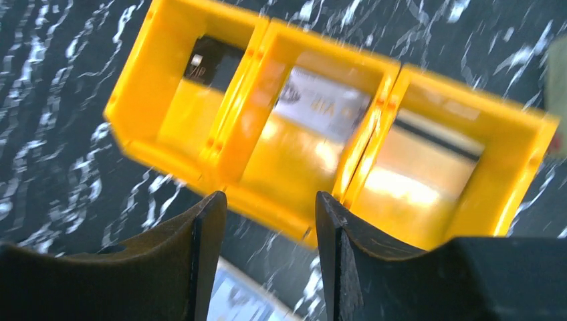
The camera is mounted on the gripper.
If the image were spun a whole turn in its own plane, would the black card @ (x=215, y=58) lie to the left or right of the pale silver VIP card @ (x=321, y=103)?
left
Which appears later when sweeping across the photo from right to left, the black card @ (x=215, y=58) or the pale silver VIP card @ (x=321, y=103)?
the black card
